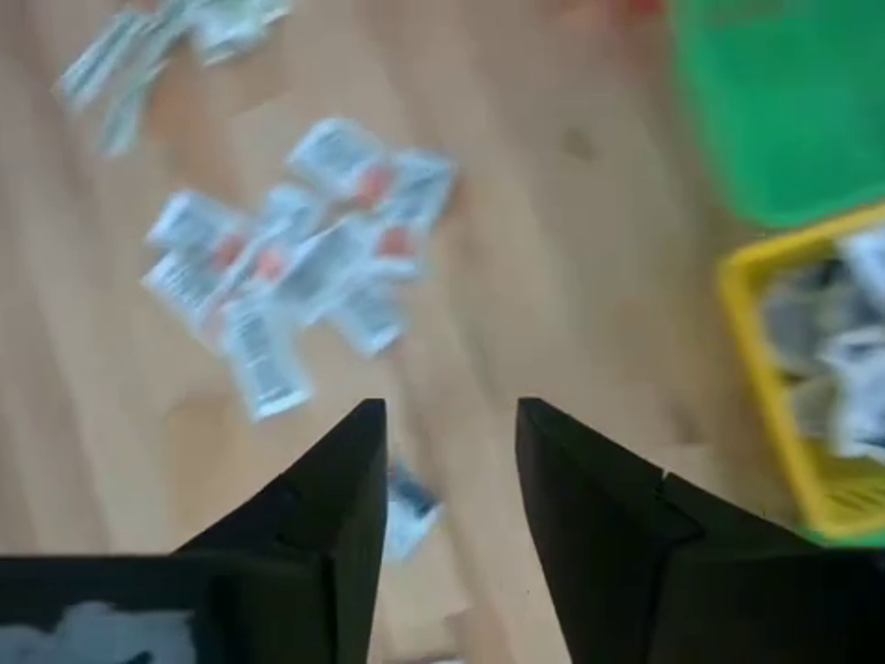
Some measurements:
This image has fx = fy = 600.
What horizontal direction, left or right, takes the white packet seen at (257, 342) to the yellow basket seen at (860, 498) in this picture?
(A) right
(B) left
(A) right
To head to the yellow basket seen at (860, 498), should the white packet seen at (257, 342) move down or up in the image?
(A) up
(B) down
(B) down
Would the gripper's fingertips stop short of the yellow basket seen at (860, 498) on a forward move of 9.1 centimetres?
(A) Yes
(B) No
(A) Yes
